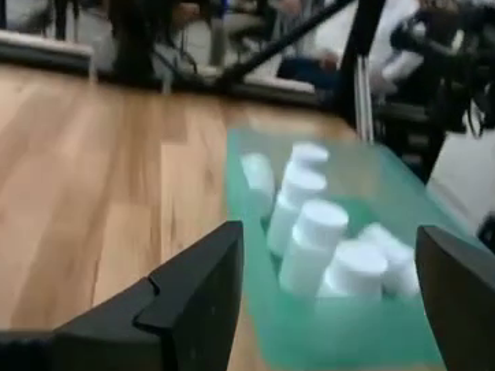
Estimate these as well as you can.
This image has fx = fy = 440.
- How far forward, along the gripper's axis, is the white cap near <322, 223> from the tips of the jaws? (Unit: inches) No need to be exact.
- 7 inches
